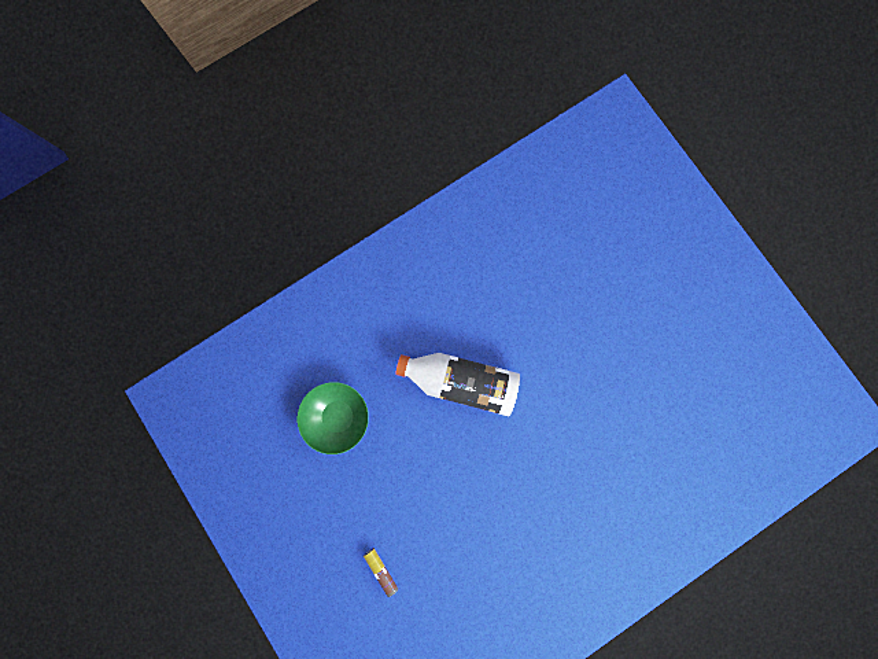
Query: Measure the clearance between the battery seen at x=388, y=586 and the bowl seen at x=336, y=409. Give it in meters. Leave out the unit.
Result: 0.143
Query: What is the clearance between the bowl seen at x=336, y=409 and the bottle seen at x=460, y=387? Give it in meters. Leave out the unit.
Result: 0.056
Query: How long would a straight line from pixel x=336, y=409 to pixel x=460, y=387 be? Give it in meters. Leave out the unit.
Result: 0.191
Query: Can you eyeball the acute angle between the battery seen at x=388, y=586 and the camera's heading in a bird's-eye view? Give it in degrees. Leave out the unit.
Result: 32
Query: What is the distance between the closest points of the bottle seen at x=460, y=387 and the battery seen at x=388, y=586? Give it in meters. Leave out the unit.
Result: 0.229
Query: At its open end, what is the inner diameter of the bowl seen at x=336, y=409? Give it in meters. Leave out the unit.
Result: 0.098
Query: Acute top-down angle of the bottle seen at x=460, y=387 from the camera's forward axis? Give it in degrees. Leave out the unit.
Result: 75
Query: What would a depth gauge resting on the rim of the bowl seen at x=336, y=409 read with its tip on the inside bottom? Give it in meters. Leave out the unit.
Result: 0.030
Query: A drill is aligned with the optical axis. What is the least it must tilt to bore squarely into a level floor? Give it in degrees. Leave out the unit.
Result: 7
